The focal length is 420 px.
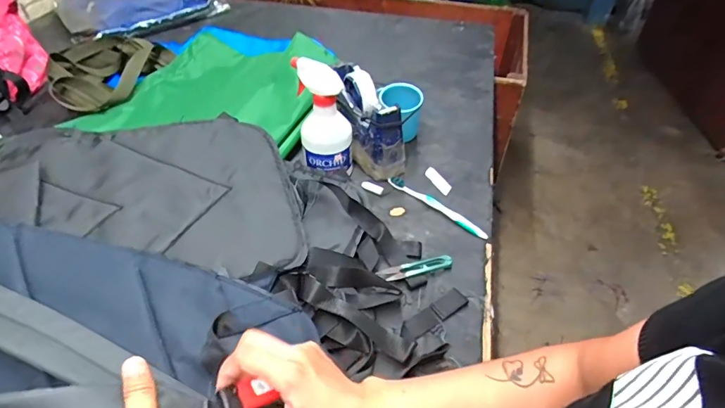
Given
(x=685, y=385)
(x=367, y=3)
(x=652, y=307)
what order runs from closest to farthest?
(x=685, y=385) < (x=652, y=307) < (x=367, y=3)

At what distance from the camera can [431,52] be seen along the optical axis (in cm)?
100.5

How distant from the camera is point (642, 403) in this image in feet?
0.724

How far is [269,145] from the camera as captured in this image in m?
0.625

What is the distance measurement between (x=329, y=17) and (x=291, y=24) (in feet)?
0.357

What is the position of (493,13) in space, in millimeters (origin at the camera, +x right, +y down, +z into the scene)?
(546, -792, 1730)

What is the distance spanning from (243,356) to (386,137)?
0.403 meters

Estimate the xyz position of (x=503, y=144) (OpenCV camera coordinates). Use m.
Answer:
(0.472, -0.199, 1.392)

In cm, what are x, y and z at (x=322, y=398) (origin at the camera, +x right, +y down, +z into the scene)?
(-3.0, 14.8, 31.6)

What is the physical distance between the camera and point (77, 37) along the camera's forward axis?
39.47 inches

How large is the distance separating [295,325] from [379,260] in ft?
0.515

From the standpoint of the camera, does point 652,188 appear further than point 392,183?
Yes

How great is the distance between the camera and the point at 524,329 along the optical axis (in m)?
1.362

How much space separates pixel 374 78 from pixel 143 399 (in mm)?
859

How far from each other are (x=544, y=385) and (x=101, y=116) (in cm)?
80.0

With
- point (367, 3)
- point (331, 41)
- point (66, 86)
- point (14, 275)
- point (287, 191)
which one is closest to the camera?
point (14, 275)

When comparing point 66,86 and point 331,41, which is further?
point 331,41

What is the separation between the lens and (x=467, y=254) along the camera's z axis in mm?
573

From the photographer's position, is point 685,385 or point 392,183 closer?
point 685,385

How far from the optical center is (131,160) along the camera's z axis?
569mm

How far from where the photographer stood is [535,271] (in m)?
1.531

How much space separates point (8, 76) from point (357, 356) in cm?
81.3

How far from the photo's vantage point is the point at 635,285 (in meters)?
1.528
